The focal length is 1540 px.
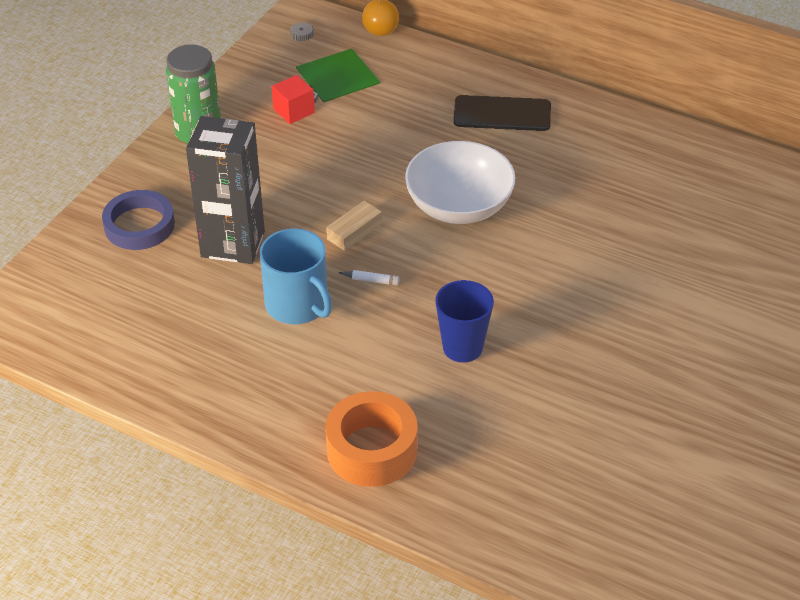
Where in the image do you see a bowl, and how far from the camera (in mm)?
(460, 181), 2267 mm

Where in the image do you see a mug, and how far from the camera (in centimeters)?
(295, 288), 202.6 centimeters

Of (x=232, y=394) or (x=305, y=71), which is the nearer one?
(x=232, y=394)

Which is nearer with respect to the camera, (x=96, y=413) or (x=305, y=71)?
(x=96, y=413)

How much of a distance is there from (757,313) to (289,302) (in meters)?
0.634

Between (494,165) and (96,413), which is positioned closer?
(96,413)

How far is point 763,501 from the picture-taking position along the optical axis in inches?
73.47

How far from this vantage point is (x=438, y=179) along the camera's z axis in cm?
226.2

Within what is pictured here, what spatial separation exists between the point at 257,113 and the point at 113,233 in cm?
34.8

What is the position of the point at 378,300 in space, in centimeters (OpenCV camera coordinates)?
(-2.9, 0.1, 210.6)

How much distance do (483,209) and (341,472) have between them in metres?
0.471

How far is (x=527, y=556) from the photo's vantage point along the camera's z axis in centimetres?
181.2

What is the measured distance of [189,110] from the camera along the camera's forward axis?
7.486 feet

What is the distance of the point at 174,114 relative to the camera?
2.306m

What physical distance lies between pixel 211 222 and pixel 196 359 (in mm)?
202

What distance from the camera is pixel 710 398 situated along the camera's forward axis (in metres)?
1.981

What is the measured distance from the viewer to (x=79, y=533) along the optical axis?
2656 mm

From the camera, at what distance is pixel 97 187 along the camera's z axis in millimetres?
2270

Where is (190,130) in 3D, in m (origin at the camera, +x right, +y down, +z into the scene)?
(-0.315, -0.255, 2.310)
